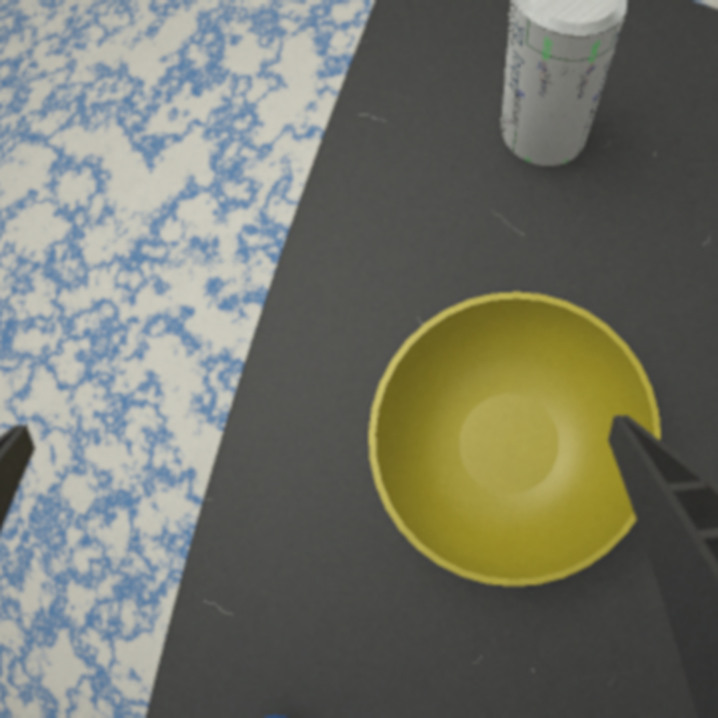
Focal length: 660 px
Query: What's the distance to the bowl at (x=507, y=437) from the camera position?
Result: ~34.7 centimetres
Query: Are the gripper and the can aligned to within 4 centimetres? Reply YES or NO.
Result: NO
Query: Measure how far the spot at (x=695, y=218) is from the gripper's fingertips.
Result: ~33.5 centimetres
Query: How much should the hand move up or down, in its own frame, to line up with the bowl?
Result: down by 14.7 centimetres
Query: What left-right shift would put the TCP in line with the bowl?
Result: right by 8.7 centimetres
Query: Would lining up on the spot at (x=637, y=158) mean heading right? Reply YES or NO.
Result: YES
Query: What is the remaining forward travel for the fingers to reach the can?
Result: ~21.9 centimetres
